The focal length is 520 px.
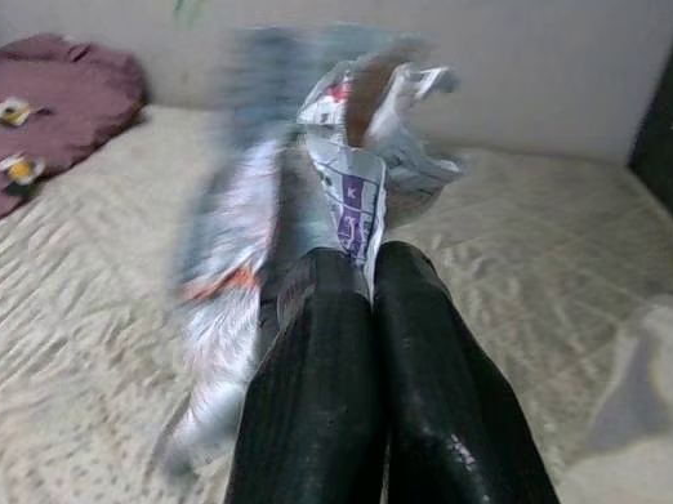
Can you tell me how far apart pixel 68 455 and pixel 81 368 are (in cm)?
11.9

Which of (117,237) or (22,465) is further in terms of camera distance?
(117,237)

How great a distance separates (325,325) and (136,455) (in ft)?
1.741

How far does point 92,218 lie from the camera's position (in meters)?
0.874

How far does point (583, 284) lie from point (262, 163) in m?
0.828

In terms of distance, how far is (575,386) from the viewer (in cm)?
65.9

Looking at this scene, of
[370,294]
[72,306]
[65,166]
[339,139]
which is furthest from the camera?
[65,166]

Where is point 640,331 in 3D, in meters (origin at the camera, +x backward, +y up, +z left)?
(-0.598, -0.089, -0.337)

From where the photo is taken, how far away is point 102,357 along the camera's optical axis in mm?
625

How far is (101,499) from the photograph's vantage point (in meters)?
0.482

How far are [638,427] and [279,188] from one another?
45.6cm

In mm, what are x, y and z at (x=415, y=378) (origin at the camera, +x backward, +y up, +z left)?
(-64, -15, -9)

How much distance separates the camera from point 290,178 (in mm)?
121

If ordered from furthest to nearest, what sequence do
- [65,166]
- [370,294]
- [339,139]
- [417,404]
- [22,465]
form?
1. [65,166]
2. [22,465]
3. [339,139]
4. [370,294]
5. [417,404]

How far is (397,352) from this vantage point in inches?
2.69

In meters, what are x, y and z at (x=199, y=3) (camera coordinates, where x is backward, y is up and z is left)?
(-1.246, 0.609, 0.337)

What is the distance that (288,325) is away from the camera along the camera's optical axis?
76mm

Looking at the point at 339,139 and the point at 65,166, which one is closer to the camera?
the point at 339,139

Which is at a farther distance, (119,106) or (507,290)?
(119,106)

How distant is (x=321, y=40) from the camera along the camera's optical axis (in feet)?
0.422

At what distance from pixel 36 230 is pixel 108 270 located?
179 millimetres

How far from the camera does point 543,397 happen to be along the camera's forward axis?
63.8 centimetres

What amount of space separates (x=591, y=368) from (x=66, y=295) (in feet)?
2.313
